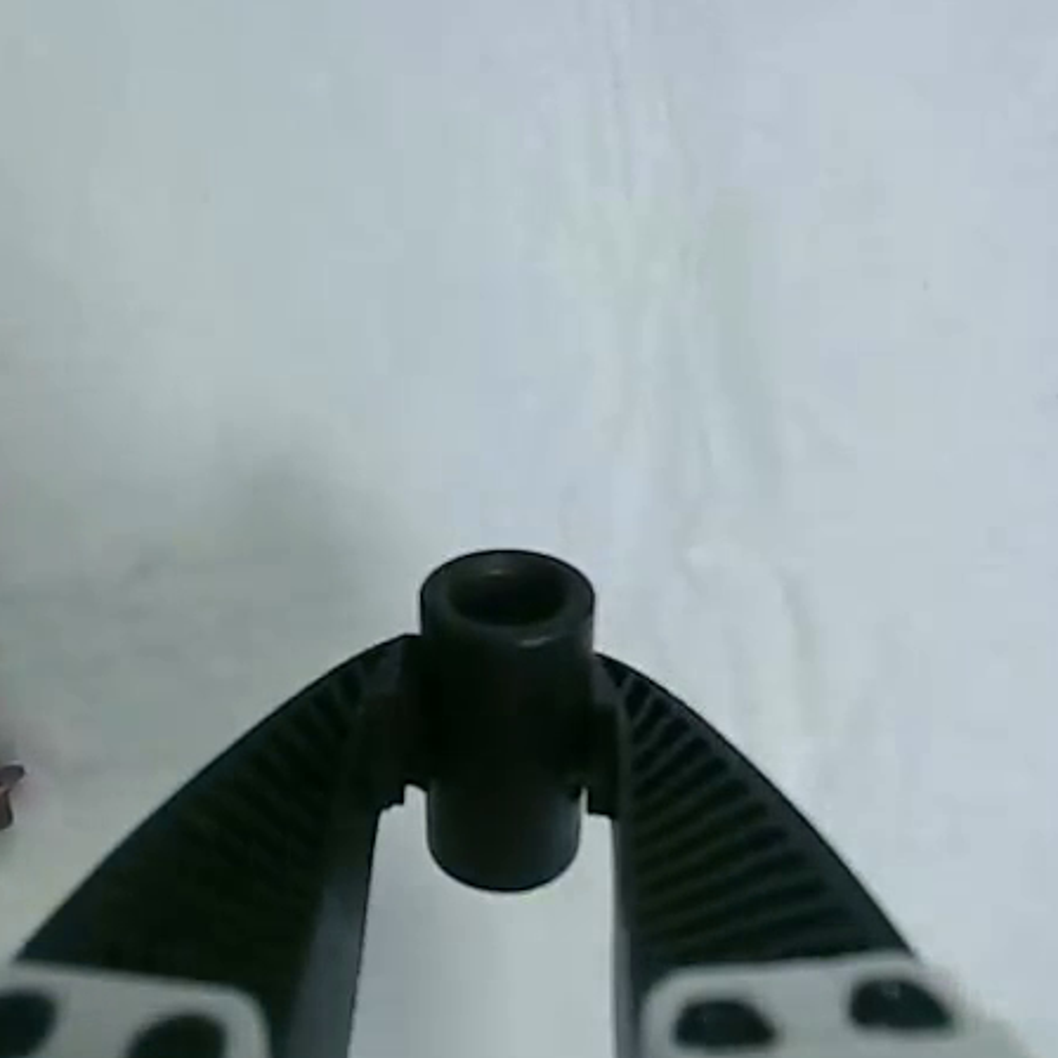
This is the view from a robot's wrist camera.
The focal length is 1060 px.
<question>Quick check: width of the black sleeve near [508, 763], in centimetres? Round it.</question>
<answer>approx. 2 centimetres</answer>
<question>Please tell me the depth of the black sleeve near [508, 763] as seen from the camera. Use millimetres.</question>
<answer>approx. 125 millimetres</answer>
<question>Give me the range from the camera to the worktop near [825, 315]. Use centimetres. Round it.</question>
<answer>approx. 18 centimetres</answer>
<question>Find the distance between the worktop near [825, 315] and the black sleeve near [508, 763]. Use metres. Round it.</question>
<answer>approx. 0.10 metres</answer>
